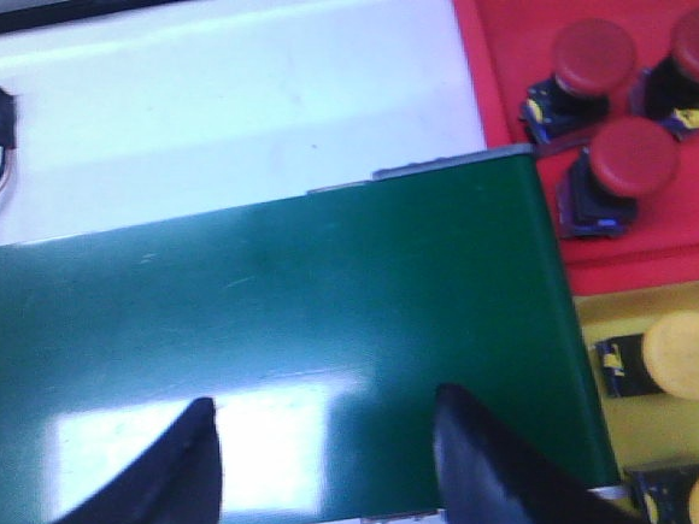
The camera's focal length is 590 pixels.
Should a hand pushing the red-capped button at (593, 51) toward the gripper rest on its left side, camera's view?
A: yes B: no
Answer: B: no
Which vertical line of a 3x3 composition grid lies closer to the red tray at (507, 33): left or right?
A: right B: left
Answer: A: right
